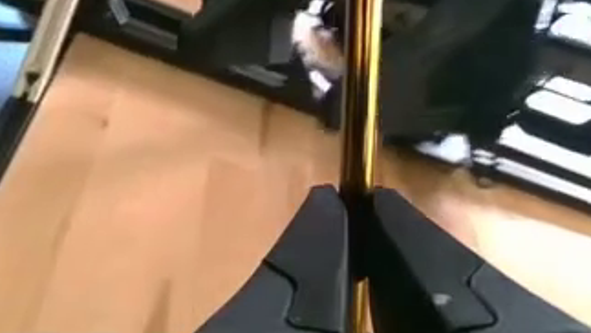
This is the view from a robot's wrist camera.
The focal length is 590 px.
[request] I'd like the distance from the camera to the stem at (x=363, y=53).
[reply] 9.7 centimeters
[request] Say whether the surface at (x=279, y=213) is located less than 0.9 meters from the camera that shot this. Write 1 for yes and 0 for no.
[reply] 1
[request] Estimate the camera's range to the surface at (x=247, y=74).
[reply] 58.1 centimeters
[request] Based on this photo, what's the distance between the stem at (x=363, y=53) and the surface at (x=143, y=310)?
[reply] 32.2 centimeters
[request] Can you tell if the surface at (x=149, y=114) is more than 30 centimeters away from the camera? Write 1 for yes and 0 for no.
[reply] 1
